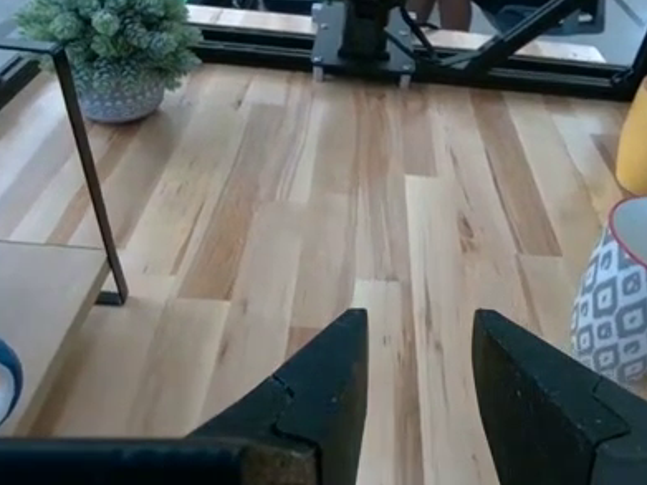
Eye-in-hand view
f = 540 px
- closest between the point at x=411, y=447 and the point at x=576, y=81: The point at x=411, y=447.
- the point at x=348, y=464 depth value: 7.6cm.
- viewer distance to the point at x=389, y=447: 31.2cm.
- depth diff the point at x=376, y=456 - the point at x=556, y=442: 24.2cm.
